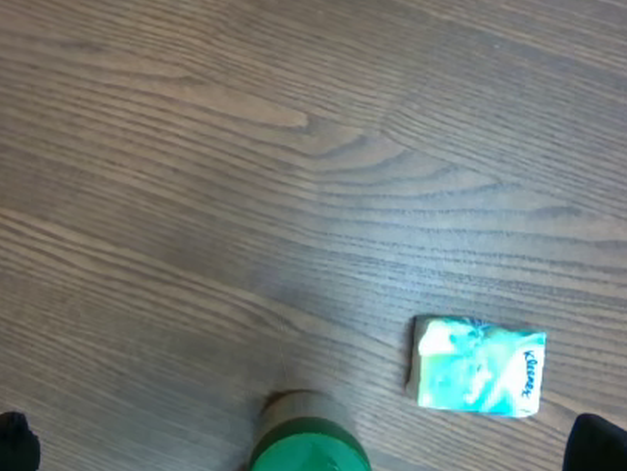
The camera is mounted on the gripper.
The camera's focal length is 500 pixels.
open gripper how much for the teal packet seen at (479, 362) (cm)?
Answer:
~5.3 cm.
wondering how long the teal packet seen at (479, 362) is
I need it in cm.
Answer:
~7.5 cm.
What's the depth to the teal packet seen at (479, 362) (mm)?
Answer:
~294 mm.
